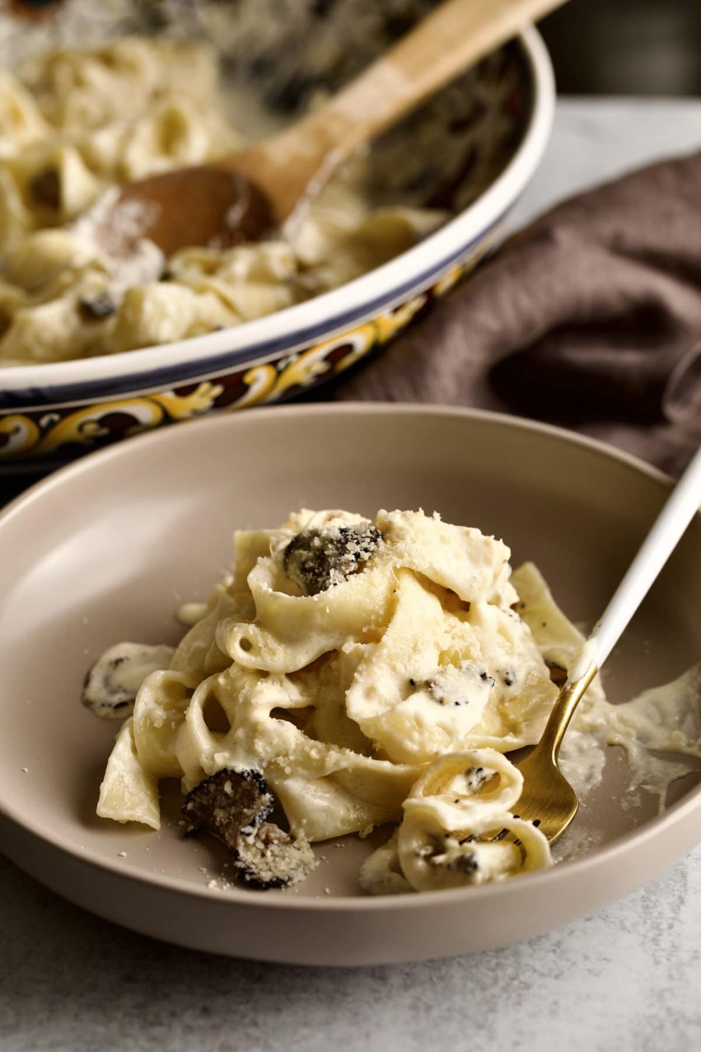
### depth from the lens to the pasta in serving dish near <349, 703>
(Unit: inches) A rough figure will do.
Approx. 19 inches.

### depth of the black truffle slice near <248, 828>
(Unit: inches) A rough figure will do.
Approx. 19 inches.

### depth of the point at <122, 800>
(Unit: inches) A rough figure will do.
Approx. 19 inches.

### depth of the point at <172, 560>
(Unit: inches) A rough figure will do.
Approx. 24 inches.

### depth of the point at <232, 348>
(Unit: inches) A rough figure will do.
Approx. 24 inches.

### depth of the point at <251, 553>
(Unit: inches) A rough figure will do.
Approx. 21 inches.

